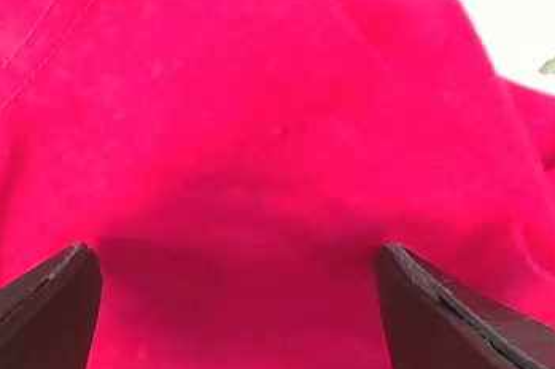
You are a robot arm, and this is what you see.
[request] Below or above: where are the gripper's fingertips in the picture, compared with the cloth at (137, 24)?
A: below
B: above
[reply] A
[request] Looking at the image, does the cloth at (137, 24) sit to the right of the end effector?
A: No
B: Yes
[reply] A
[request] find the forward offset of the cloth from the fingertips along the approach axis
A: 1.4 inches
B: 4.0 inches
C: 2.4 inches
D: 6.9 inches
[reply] A
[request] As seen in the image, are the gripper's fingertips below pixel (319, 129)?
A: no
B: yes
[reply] B
